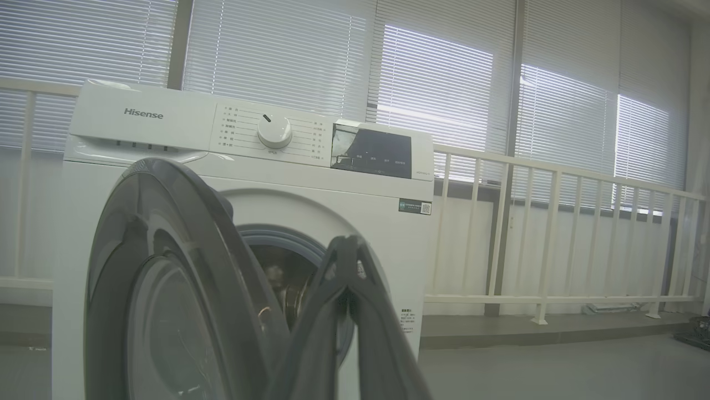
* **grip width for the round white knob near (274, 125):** 53 mm
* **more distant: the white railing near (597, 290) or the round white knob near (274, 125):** The white railing
